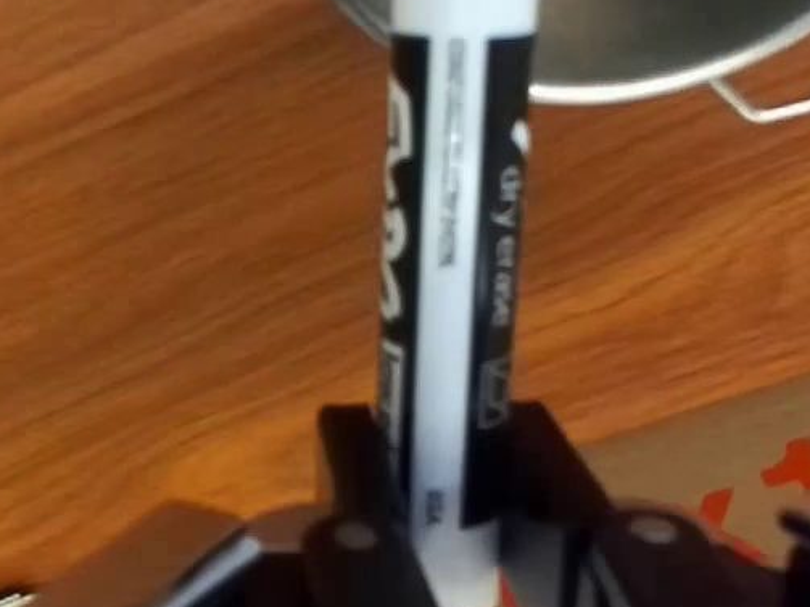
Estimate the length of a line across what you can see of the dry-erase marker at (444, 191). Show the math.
Physical span: about 1.6 cm
Opposite edges: (386, 189), (521, 194)
Span in pixels = sqrt((521 - 386)^2 + (194 - 189)^2) = 135 px
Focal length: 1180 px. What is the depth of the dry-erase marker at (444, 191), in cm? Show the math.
Distance from the camera = focal length * physical span / span in pixels = 1180 * 1.6 / 135 = 14.0 cm
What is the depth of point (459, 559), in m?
0.155
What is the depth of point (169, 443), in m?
0.308
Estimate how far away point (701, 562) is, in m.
0.122
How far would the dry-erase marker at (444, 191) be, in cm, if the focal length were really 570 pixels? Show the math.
Distance from the camera = focal length * physical span / span in pixels = 570 * 1.6 / 135 = 6.8 cm
